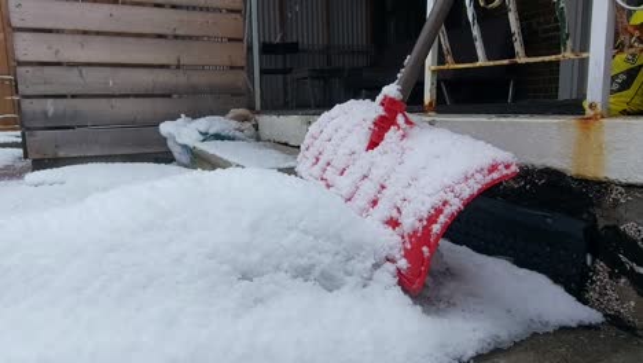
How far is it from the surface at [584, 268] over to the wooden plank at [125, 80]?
roughly 2.72 m
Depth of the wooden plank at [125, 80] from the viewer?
roughly 3.56 m
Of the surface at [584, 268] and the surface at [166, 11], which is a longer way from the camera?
the surface at [166, 11]
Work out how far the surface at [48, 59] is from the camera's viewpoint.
roughly 3.37 m
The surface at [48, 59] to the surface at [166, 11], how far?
roughly 0.64 m
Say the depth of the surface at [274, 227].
roughly 1.44 m
